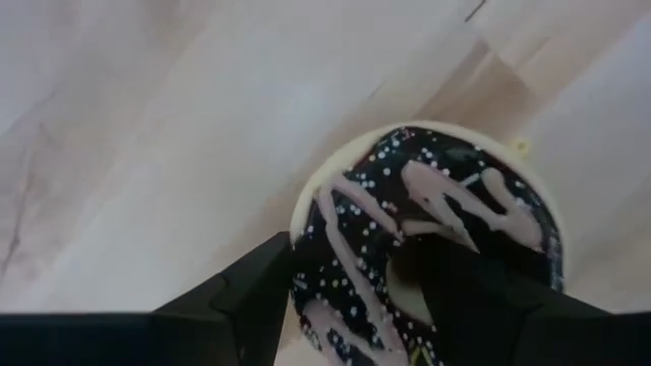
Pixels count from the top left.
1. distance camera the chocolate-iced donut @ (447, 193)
0.083 meters
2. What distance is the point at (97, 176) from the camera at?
0.120 meters
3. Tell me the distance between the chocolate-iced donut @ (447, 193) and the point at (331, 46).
0.062 meters
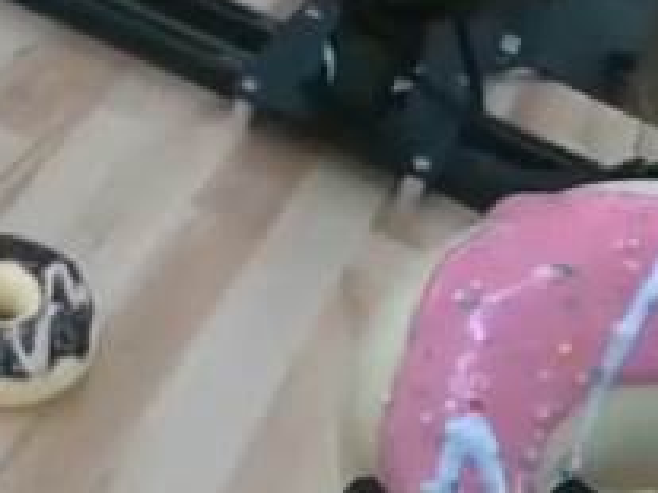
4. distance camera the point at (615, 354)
0.097 meters
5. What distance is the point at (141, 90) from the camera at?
0.608 meters
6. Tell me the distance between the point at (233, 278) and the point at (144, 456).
0.120 meters
